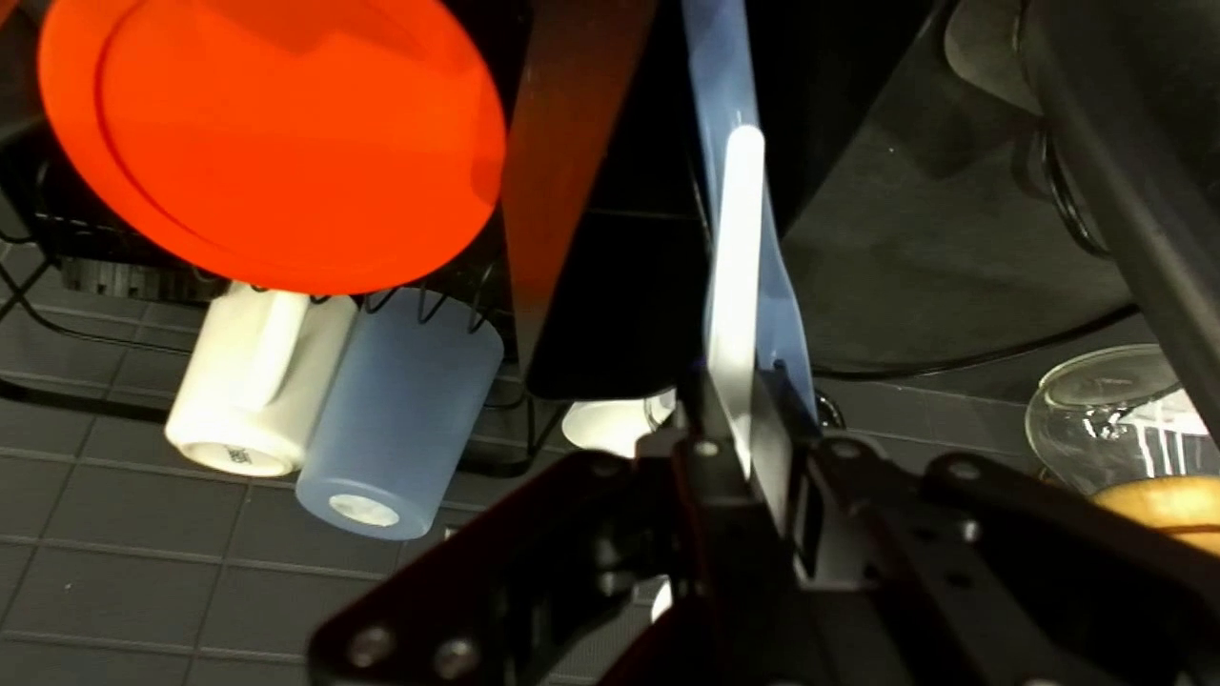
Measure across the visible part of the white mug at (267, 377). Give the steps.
Real span ~ 6.9 cm
Endpoints: (192, 351), (324, 398)
Span in the image = sqrt((324 - 192)**2 + (398 - 351)**2) = 140 px
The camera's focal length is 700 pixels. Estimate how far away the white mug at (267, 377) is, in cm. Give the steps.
Depth = focal length * real span / span in the image = 700 * 6.9 / 140 = 34.5 cm
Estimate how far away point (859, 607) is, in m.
0.090
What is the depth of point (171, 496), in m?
0.407
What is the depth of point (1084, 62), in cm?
23.6
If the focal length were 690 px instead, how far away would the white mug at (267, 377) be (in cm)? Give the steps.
Depth = focal length * real span / span in the image = 690 * 6.9 / 140 = 34.0 cm
